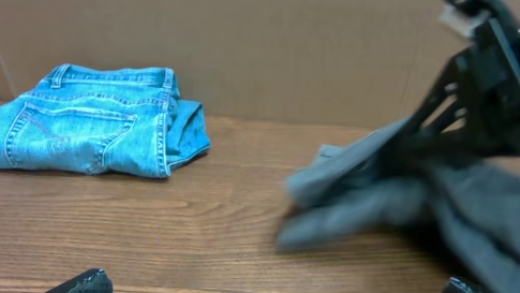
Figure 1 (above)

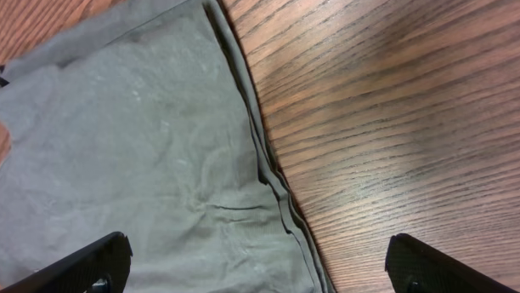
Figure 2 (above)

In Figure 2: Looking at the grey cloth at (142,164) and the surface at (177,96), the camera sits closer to the surface at (177,96).
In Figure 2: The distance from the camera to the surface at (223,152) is 0.205 metres.
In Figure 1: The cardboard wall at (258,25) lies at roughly 0.549 metres from the camera.
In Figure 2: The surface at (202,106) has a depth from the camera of 0.195 metres.
